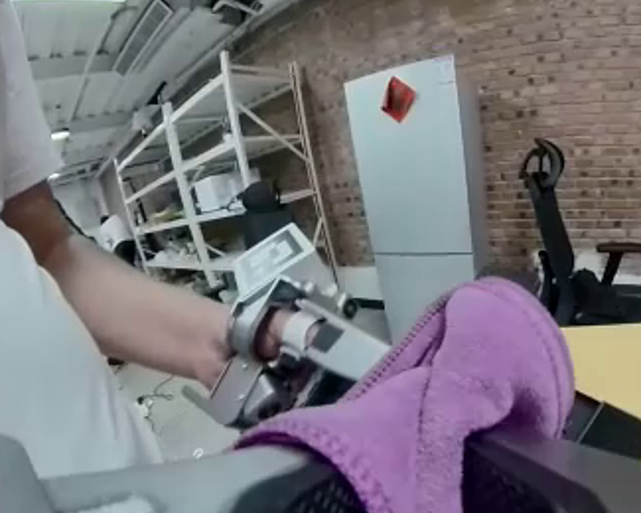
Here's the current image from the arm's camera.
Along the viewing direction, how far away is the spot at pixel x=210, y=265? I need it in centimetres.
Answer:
243
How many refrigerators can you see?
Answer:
Just one.
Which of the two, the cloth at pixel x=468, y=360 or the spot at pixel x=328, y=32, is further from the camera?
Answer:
spot at pixel x=328, y=32
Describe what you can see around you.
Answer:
A purple cloth is draped close in front of the camera, and a person in white on the left has an arm reaching into a metal hand-held device. Behind them are white metal shelves, a pale two-door refrigerator with a red diamond-shaped decoration, and a brick wall. A dark chair and a yellow surface are on the right.
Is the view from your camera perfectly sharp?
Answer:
No, the picture is somewhat soft and blurry, though the room is well enough lit to make things out.
